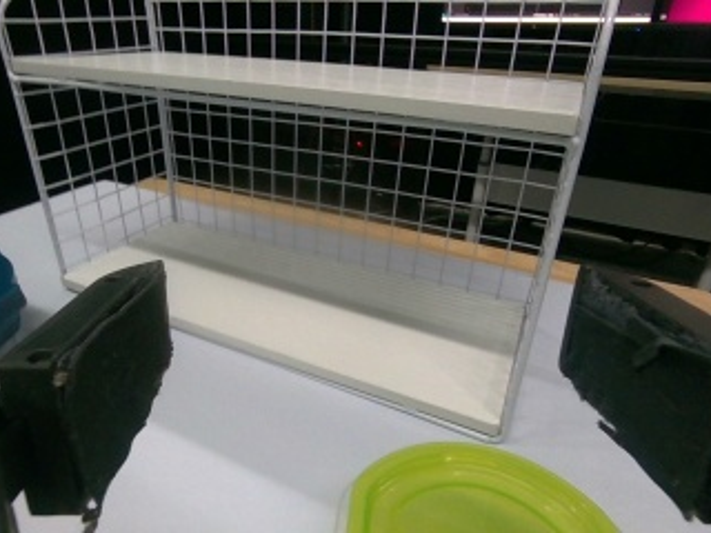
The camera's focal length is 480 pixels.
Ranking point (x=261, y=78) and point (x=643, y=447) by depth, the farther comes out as point (x=261, y=78).
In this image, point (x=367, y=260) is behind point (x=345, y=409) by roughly 7.4 inches.
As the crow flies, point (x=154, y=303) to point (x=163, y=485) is 8.7 inches.
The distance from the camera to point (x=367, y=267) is 18.8 inches.
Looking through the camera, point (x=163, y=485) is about 10.2 inches away.
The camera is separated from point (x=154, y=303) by 3.3 inches.
